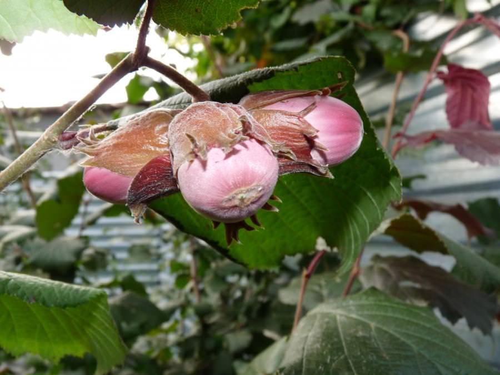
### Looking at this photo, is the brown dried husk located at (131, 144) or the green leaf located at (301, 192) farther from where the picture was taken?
the green leaf

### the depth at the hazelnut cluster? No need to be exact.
12 cm

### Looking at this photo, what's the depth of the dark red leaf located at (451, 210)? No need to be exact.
30 cm

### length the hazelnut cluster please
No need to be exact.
5 cm

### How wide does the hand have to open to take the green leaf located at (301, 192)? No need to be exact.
6 cm

